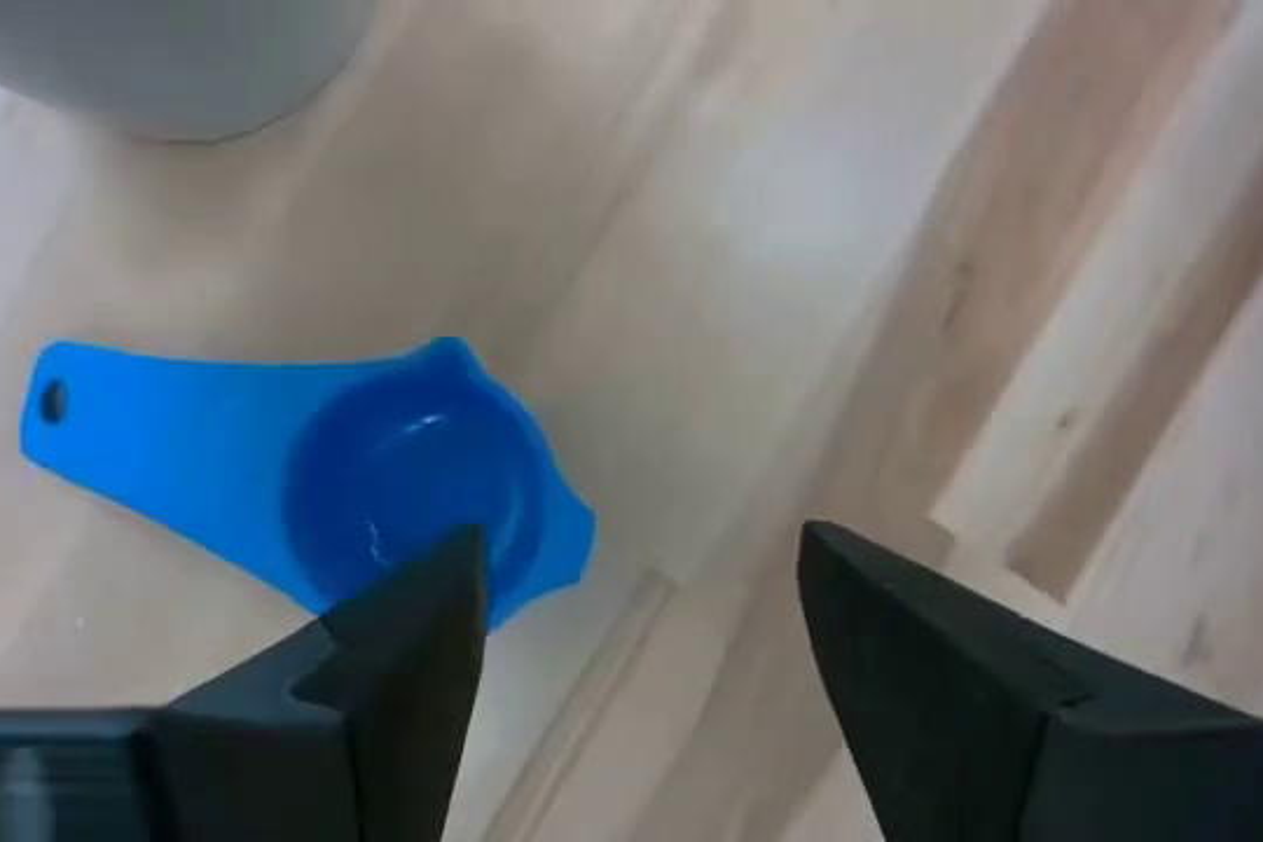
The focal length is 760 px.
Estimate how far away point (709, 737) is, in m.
0.19
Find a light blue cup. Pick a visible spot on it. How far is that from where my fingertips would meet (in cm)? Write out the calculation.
Where the fingertips would meet: pixel (655, 560), depth ≈ 11.0 cm
Light blue cup: pixel (312, 466), depth ≈ 16.0 cm
Ahead = object depth - fingertip depth = 16.0 - 11.0 = 5.0 cm
Right of the fingertips ≈ -6.8 cm
Down from the fingertips ≈ -1.1 cm
Distance = sqrt(ahead^2 + right^2 + down^2) = sqrt(5.0^2 + (-6.8)^2 + (-1.1)^2) = 8.5 cm
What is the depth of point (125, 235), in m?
0.18
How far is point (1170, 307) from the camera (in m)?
0.20
